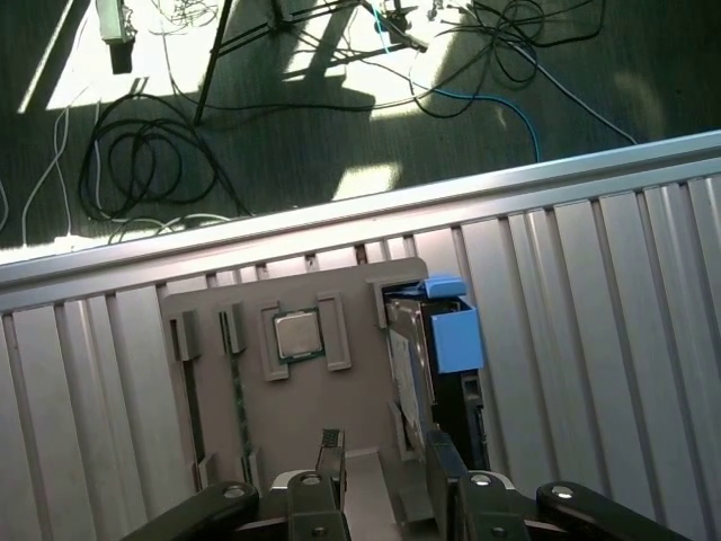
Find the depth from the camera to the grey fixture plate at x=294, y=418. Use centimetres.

34.3 centimetres

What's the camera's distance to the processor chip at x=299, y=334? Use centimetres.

33.7 centimetres

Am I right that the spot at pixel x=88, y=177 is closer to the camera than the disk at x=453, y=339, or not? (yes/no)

no

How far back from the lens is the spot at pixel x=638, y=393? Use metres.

0.365 metres

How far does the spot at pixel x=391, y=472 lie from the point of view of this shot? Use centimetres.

34.6 centimetres

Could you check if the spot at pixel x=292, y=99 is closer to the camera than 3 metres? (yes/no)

yes

